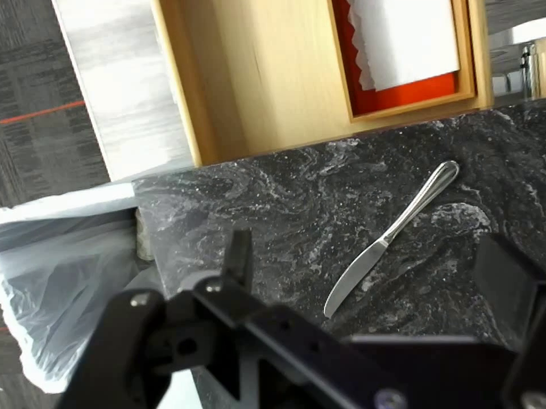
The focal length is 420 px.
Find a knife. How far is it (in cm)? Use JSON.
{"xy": [360, 269], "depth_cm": 48.2}
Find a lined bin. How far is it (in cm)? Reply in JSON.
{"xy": [64, 284], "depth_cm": 88.7}
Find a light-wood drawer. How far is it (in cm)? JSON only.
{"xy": [262, 74], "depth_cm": 59.3}
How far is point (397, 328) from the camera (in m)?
0.499
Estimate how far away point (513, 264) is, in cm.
13.5
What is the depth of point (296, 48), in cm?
57.6
